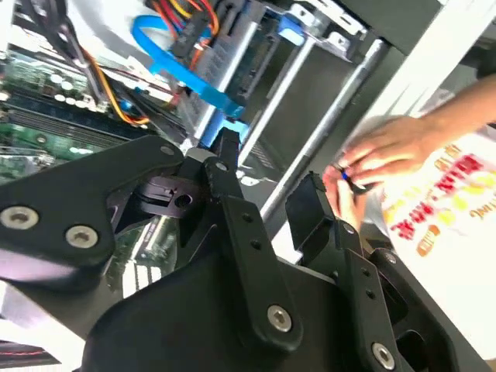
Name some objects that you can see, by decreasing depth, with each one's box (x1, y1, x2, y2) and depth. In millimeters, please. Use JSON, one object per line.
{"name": "green circuit board", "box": [0, 123, 103, 184], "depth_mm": 308}
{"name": "green circuit board", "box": [4, 52, 88, 98], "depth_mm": 280}
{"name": "orange and yellow wire", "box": [84, 50, 150, 126], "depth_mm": 252}
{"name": "blue flat cable", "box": [131, 16, 243, 119], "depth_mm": 168}

